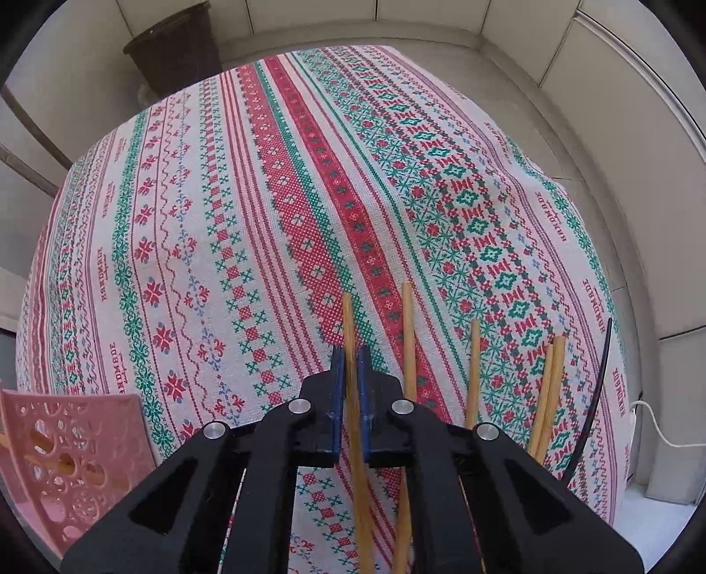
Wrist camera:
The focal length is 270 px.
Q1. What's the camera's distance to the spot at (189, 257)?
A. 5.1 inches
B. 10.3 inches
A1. A. 5.1 inches

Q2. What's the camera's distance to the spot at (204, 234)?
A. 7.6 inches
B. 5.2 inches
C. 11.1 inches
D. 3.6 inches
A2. B. 5.2 inches

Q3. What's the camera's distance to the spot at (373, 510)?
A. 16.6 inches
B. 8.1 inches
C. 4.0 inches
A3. C. 4.0 inches

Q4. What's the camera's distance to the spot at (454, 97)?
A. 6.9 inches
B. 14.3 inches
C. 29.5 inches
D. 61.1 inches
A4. A. 6.9 inches

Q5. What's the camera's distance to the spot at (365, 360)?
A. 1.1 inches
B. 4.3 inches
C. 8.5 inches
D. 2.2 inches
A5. B. 4.3 inches

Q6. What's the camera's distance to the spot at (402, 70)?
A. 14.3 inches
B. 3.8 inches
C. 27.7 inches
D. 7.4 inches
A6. D. 7.4 inches

